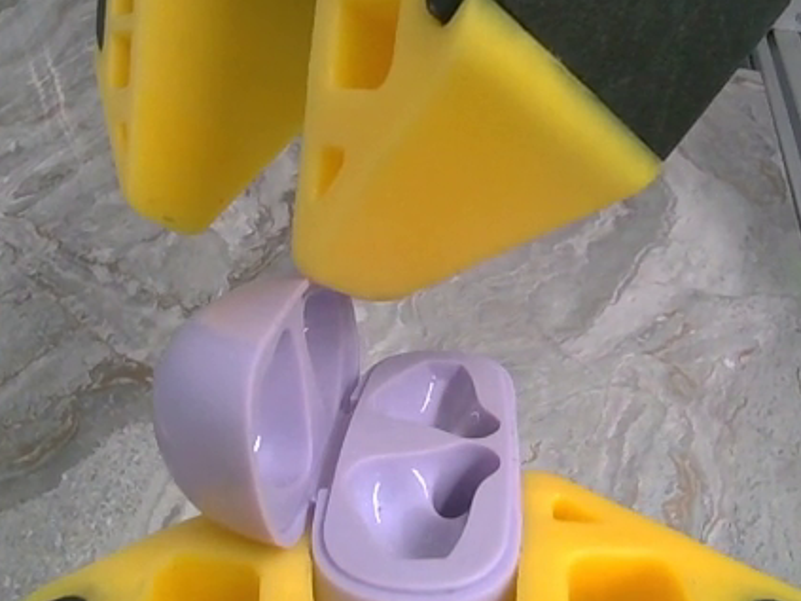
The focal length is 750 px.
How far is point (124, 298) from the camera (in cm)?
40.6
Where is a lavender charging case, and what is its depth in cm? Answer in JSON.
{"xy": [398, 455], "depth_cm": 7.4}
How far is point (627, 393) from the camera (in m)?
0.365
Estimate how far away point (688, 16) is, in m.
0.073
